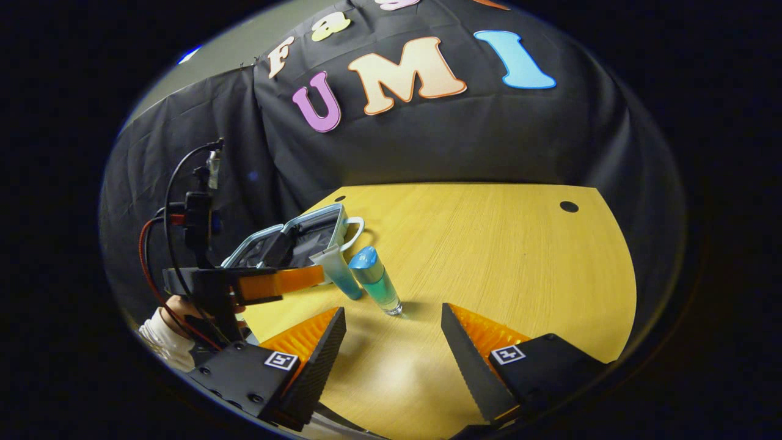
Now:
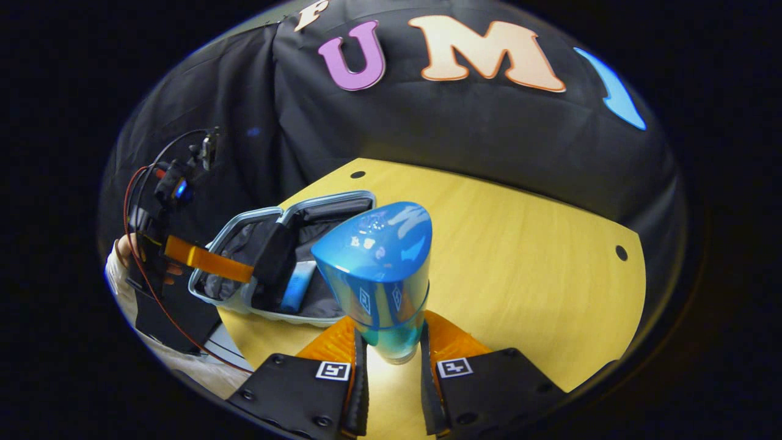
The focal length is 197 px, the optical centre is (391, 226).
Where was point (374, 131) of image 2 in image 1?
[346, 162]
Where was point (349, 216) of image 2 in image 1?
[331, 223]
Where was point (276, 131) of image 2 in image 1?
[273, 173]
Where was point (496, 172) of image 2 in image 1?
[440, 173]
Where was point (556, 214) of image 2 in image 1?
[495, 192]
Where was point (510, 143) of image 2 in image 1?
[441, 147]
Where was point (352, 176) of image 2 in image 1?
[336, 200]
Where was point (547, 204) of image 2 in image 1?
[487, 187]
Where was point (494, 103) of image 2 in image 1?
[419, 119]
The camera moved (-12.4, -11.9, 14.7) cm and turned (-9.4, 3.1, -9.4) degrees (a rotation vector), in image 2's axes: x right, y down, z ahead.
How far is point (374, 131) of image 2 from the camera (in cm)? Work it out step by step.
Match in image 1: (346, 162)
Lens distortion: too large to triangulate
Estimated depth ≈ 64.4 cm
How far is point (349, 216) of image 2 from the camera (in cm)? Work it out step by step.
Match in image 1: (331, 223)
Lens distortion: small
Corrected for the turn = (331, 223) rotated by (9.4, -3.1, 9.4) degrees = (322, 179)
Shift in y = 179 - 216 = -37 px
Pixels from centre = 179 - 226 = -47 px
Depth = (focal length × move down - pixels from centre × move ahead) / shift = (197 × (-11.9) - (-47) × 14.7) / (-37) = (-2344.3 - (-690.9)) / (-37) = -1653.4 / (-37) = 44.7 cm
